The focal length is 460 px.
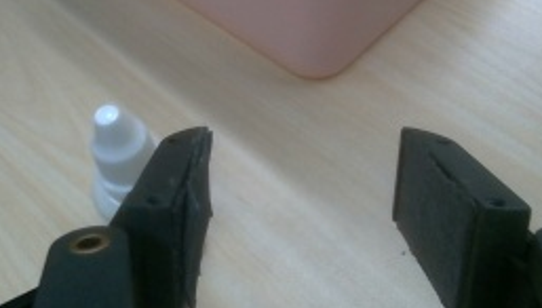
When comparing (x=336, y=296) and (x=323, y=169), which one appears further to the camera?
(x=323, y=169)

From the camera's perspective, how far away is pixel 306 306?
0.17m

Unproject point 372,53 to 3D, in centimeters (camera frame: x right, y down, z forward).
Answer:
(5.3, -5.3, 24.1)

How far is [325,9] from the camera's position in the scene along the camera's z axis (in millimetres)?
188

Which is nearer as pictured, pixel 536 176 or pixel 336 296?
pixel 336 296

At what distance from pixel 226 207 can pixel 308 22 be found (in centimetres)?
8.6

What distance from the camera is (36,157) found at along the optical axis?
20.9 cm

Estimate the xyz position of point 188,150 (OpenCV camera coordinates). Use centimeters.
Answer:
(-1.6, -0.1, 9.2)

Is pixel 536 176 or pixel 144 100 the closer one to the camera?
pixel 536 176

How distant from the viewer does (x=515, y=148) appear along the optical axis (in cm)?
21.0

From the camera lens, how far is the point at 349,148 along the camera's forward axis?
210mm

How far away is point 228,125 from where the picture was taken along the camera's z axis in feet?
0.71

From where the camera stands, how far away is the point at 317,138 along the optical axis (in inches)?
8.41

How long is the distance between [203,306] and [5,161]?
11.6 centimetres

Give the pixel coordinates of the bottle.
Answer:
(114,161)

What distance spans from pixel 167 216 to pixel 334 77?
0.577ft

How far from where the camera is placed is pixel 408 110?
0.728 feet

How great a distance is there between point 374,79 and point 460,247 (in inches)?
6.59
